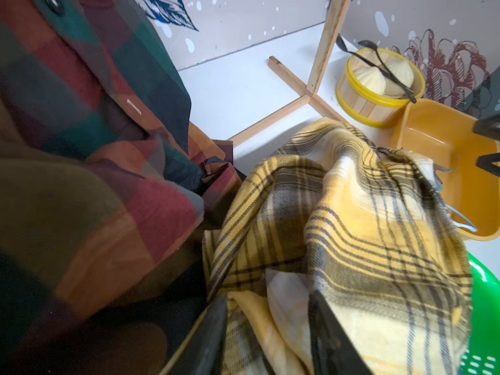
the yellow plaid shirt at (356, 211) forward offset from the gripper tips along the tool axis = 3.4 inches
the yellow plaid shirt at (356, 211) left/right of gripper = right
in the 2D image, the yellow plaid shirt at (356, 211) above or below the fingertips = above
